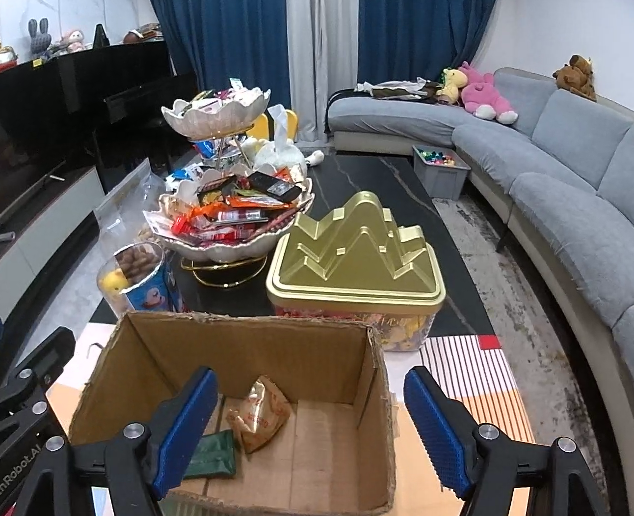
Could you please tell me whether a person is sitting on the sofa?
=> No, nobody is sitting on the sofa.
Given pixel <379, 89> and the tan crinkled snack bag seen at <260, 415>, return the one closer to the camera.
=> The tan crinkled snack bag seen at <260, 415>
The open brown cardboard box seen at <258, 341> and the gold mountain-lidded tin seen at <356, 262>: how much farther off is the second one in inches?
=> Approx. 2.8 inches
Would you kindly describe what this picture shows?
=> A robot's two dark grippers with blue pads reach toward an open box holding two small packets, on a table with a tiered bowl of snacks and a gold-lidded container, in a living room with a grey sofa and blue curtains.
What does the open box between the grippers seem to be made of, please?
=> It seems to be made of cardboard.
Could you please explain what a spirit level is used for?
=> A spirit level is used to check whether a surface is perfectly horizontal or vertical.
